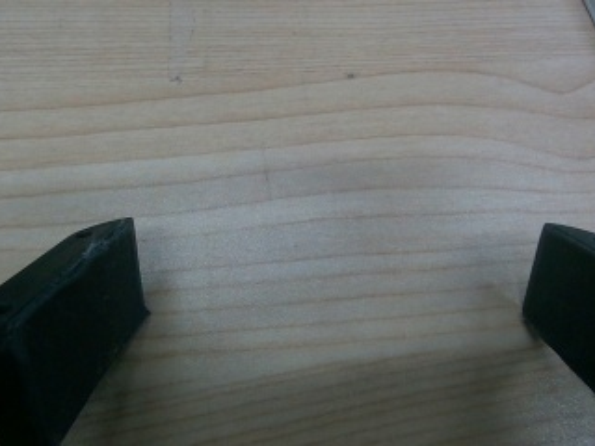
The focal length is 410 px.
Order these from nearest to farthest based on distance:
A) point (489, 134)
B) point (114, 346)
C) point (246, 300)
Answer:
point (114, 346) < point (246, 300) < point (489, 134)

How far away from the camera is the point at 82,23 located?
5.47 inches

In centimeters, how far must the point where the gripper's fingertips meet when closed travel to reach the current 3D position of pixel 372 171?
2.5

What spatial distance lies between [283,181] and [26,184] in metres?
0.072

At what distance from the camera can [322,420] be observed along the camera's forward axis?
0.088 metres

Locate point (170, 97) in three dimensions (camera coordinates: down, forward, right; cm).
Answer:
(-3.9, 12.6, -4.0)

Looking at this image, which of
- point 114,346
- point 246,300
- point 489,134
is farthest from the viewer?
point 489,134

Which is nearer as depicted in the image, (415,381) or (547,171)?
(415,381)

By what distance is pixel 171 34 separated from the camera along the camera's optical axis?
0.450 feet

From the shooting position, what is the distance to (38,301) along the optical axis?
0.197ft

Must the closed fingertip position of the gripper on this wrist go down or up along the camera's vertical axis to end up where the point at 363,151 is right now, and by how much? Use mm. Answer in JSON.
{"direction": "up", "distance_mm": 28}

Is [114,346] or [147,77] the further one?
[147,77]

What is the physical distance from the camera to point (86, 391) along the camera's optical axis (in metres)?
0.071

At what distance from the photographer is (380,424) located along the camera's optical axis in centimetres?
8.8

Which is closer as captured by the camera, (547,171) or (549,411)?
(549,411)

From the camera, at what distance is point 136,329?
0.092 m

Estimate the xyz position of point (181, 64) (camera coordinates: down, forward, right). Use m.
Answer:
(-0.052, 0.132, -0.038)

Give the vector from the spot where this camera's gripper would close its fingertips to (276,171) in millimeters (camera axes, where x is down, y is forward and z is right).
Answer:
(-22, 1, -15)

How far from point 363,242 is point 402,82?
0.188 feet

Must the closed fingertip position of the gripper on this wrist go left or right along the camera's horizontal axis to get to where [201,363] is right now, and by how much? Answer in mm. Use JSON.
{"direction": "left", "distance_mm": 31}

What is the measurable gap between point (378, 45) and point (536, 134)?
0.058 m

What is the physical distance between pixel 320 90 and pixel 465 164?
0.049 m

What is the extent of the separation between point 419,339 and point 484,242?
3.2cm

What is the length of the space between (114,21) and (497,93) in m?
0.131

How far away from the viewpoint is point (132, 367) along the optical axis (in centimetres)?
9.3

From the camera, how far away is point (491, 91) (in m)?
0.128

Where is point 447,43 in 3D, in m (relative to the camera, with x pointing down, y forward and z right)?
(-0.061, 0.136, 0.051)
